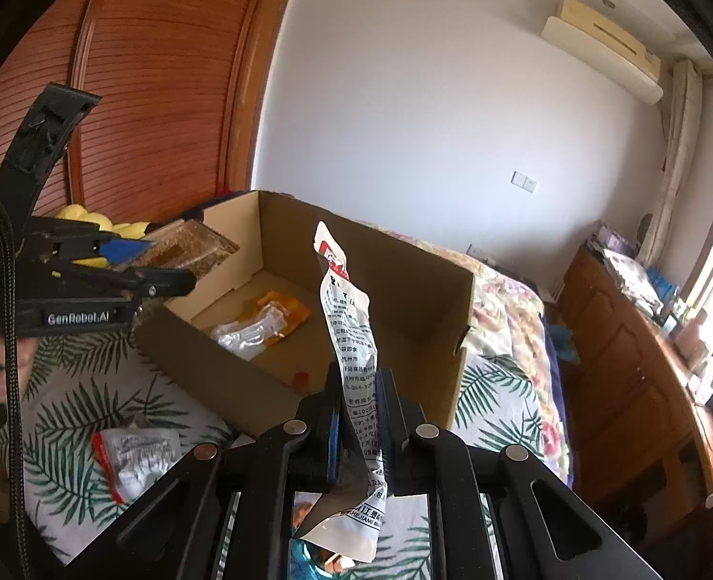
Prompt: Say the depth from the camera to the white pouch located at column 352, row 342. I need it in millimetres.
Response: About 110 mm.

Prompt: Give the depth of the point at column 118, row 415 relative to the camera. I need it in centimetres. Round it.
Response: Roughly 19 cm from the viewpoint.

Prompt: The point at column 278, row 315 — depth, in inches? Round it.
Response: Approximately 13 in.

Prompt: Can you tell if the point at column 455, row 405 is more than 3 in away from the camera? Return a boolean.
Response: true

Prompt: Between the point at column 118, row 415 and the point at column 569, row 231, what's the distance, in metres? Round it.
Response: About 2.26 m, straight-line.

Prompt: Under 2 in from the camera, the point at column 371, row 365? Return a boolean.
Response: false

